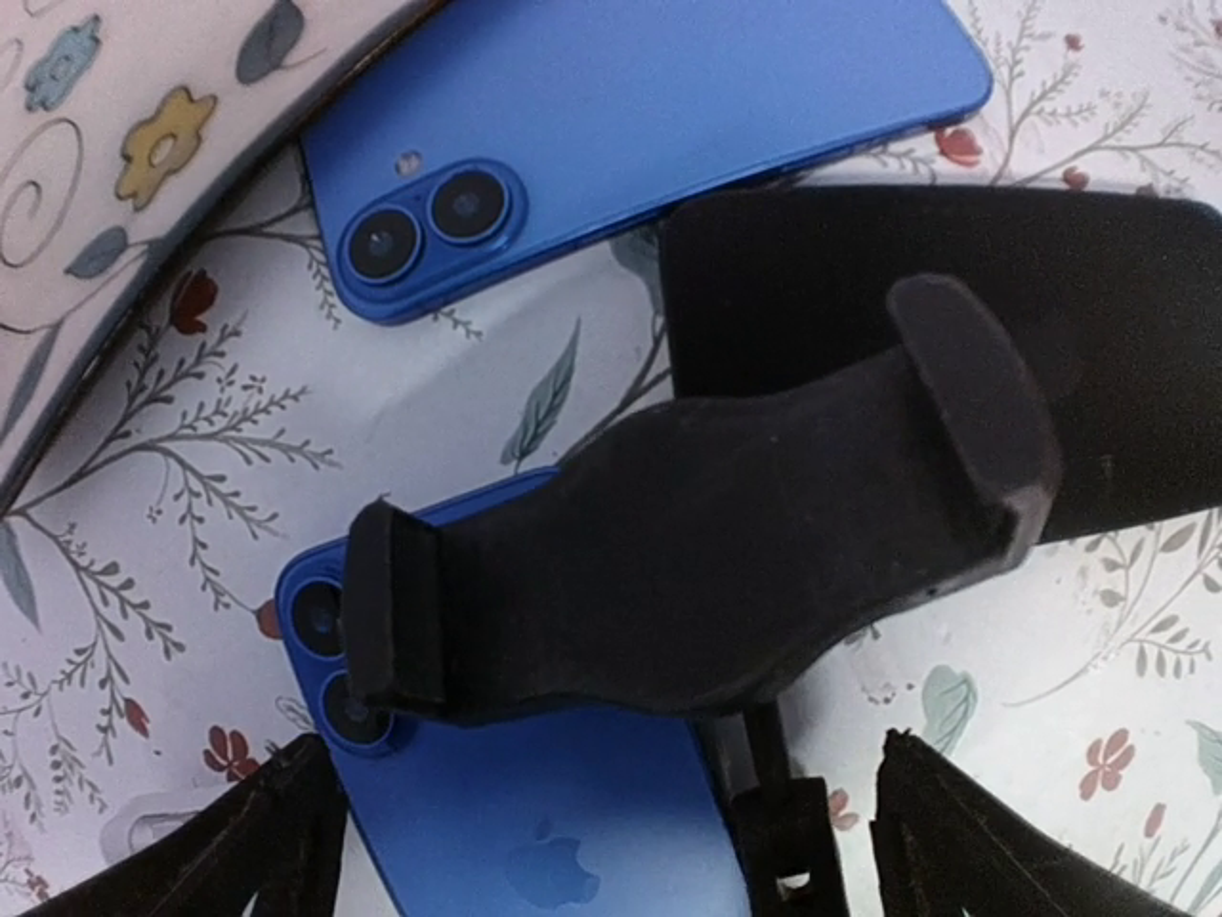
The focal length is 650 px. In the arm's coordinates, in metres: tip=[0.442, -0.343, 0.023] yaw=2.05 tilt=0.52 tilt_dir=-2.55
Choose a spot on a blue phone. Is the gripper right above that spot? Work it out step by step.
Blue phone: pixel (527, 128)
Going straight down, the gripper lands at: (612, 753)
Offset right in the picture ~ -0.016 m
Offset up in the picture ~ 0.115 m
Picture right, in the arm's axes = (cos(yaw), sin(yaw)) = (cos(2.05), sin(2.05)) = (-0.461, 0.887)
Picture up, in the arm's axes = (-sin(yaw), cos(yaw)) = (-0.887, -0.461)
Move = offset right * picture right + offset up * picture up = -0.016 * (-0.461, 0.887) + 0.115 * (-0.887, -0.461) = (-0.095, -0.067) m
Target = tip + move = (0.442, -0.343) + (-0.095, -0.067) = (0.347, -0.410) m
Length of the move = sqrt((-0.095)**2 + (-0.067)**2) = 0.116 m
Lined up (within 0.02 m)? 0.116 >= 0.02, so no
